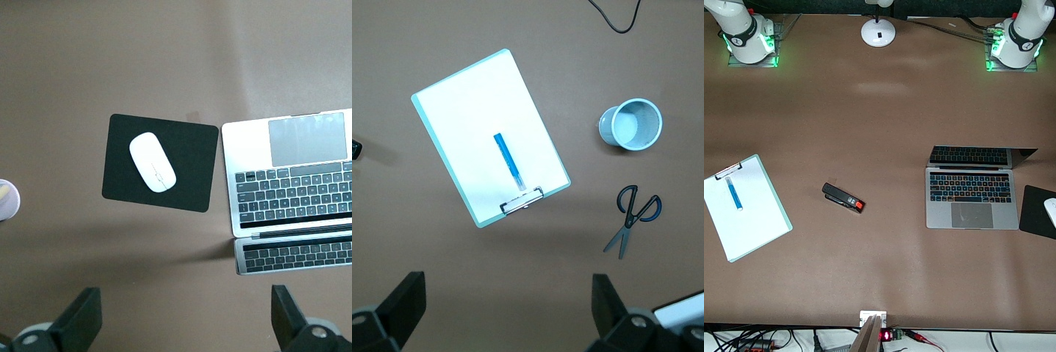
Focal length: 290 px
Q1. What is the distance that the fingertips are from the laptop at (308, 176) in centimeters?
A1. The gap is 41.6 centimetres.

